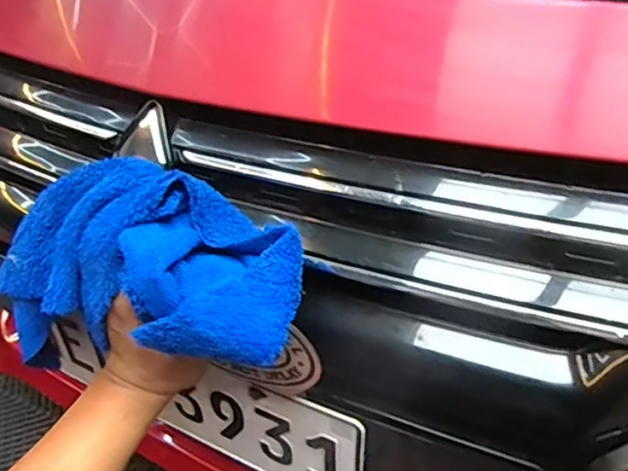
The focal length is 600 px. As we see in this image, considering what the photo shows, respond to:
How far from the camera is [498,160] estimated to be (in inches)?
13.96

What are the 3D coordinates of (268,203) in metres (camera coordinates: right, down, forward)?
(-0.032, -0.022, 0.413)

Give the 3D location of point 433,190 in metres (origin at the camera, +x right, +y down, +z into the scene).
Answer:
(0.074, -0.028, 0.369)

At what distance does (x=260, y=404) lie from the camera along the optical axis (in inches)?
18.71

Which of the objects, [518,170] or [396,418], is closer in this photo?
[518,170]

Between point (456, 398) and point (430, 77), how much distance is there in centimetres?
20.9

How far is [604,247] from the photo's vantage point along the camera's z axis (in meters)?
0.34

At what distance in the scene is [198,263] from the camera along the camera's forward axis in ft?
1.18

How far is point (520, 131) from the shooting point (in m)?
0.36

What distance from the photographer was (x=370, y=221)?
0.40 meters

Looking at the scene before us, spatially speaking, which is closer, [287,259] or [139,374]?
[287,259]

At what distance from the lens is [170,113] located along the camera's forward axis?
1.405 ft

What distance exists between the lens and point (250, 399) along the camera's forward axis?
0.48 m

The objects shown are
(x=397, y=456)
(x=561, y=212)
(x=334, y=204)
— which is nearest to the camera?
(x=561, y=212)

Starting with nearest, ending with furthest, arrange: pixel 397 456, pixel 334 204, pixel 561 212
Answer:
pixel 561 212 → pixel 334 204 → pixel 397 456

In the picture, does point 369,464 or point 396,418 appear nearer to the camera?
point 396,418

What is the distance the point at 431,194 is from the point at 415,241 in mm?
36

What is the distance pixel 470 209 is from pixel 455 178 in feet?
0.07

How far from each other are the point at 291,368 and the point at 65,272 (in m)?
0.17

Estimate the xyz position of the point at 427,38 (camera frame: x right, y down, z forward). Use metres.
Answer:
(0.071, -0.122, 0.373)

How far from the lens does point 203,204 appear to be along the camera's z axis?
37.4 centimetres

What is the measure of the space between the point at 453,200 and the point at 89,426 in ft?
0.94

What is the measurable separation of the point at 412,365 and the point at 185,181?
19.0 centimetres
